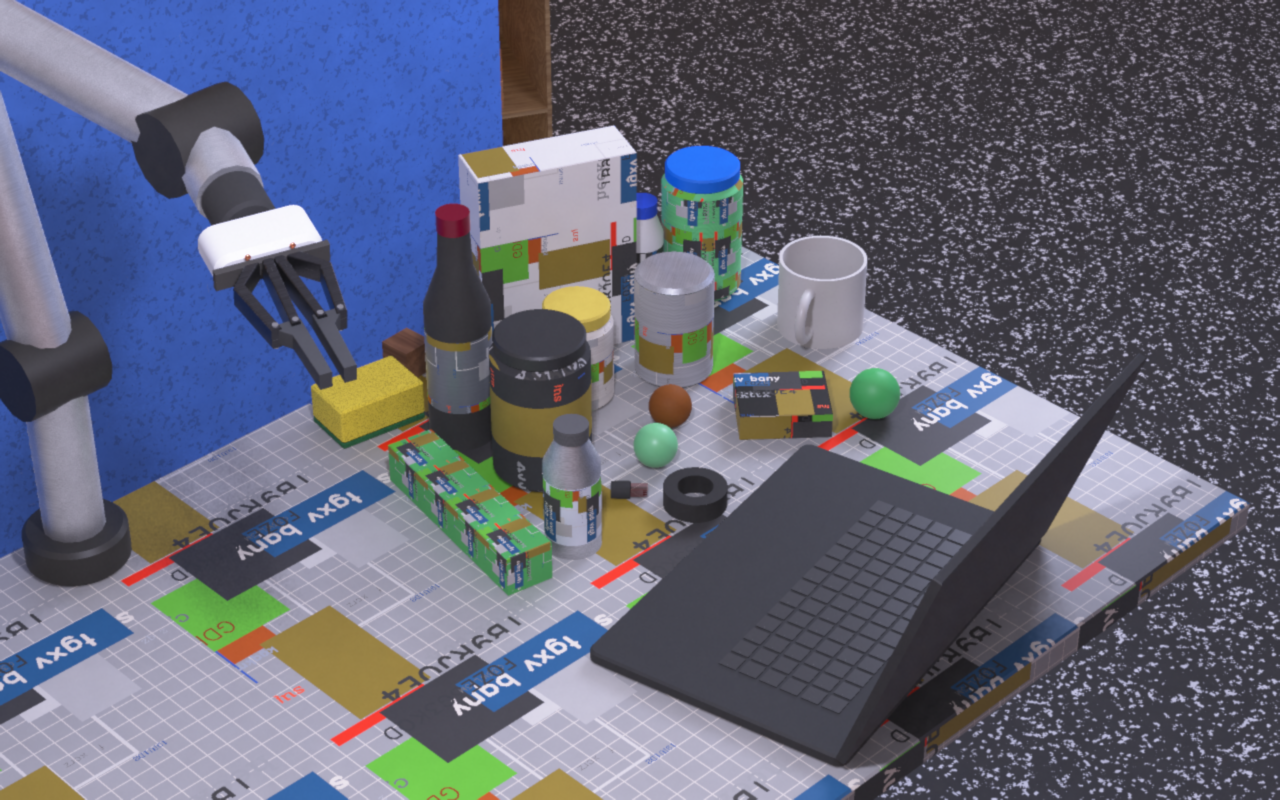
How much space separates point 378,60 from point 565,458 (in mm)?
707

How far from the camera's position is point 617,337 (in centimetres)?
248.5

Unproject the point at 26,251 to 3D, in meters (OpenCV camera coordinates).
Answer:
(-0.484, -0.117, 2.045)

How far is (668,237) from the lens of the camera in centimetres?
252.2

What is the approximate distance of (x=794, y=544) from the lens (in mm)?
2208

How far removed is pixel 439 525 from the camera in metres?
2.244

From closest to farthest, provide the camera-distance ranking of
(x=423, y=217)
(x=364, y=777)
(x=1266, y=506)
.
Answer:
(x=364, y=777), (x=423, y=217), (x=1266, y=506)

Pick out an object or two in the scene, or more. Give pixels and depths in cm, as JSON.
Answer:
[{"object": "ball", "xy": [655, 445], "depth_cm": 229.6}]

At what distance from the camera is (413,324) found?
2906 mm

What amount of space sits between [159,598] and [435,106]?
80.8 centimetres

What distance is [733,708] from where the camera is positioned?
2.034 m

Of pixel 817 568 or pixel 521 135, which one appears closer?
pixel 817 568

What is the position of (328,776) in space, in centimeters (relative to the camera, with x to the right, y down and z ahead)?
(-23.9, 28.8, 198.6)

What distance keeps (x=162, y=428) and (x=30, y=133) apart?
1.307 ft

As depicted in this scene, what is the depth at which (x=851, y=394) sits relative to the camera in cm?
237.0

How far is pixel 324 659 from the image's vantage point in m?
2.101

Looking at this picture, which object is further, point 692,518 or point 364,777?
point 692,518

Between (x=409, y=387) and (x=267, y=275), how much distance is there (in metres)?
0.522
